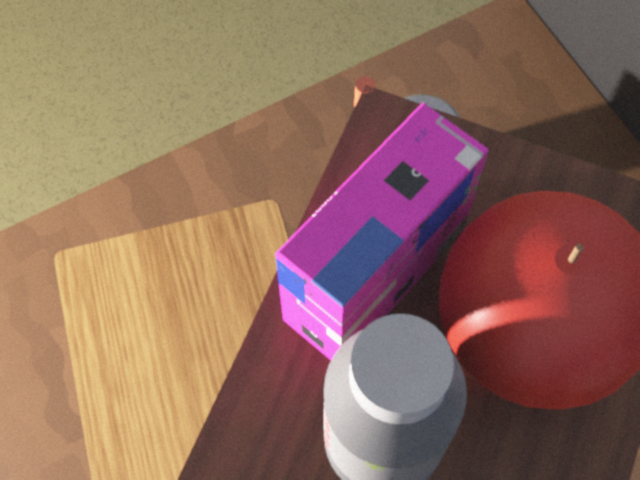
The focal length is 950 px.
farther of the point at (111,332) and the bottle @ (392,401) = the point at (111,332)
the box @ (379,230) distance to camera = 0.325 m
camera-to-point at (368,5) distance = 2.069 m
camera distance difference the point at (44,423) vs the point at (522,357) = 0.506 m
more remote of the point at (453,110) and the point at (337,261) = the point at (453,110)
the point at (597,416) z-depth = 0.367 m
